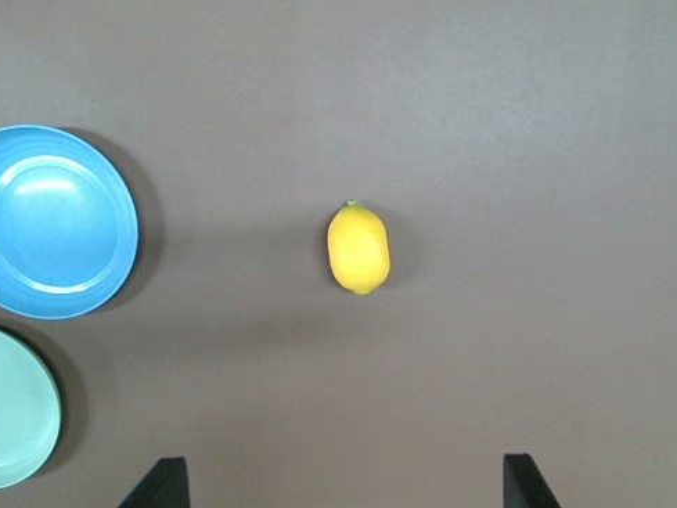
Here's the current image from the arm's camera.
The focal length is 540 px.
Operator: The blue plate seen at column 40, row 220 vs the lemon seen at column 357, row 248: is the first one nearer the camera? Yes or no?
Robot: no
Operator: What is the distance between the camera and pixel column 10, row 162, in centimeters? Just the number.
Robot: 57.6
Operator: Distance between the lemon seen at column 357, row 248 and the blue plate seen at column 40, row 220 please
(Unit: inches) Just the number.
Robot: 13.4
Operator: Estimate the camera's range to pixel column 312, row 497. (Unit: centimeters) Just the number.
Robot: 61.6
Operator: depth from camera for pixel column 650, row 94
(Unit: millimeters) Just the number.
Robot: 512
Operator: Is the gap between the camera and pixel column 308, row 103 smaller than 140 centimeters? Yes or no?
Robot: yes
